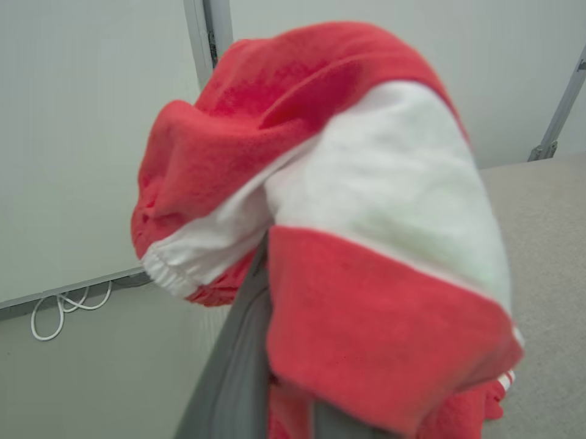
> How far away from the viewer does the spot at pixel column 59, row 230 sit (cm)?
65.2 cm, roughly.
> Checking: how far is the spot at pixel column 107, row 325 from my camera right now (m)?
Approximately 0.737 m.
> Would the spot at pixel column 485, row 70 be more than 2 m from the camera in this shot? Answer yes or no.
no
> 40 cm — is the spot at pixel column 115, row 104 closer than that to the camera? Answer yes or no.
no
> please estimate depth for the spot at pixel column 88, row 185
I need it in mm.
I'd say 617 mm.
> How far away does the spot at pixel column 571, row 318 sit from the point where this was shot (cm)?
29.7 cm or so.
